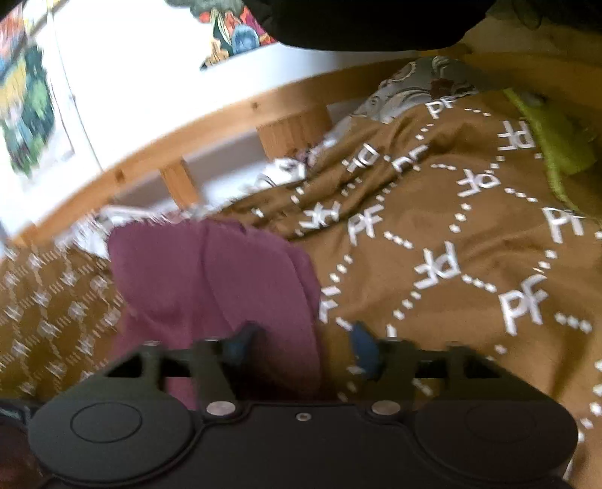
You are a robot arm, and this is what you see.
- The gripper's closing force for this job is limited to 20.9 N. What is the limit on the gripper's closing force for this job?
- 20.9 N
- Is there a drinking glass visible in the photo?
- No
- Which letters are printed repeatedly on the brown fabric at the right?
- The letters PF
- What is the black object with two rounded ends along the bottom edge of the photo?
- A robotic gripper
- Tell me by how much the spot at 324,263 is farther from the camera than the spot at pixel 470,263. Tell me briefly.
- The gap is 7.9cm.
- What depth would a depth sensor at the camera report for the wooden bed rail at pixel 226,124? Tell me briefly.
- Maybe 41.1cm.
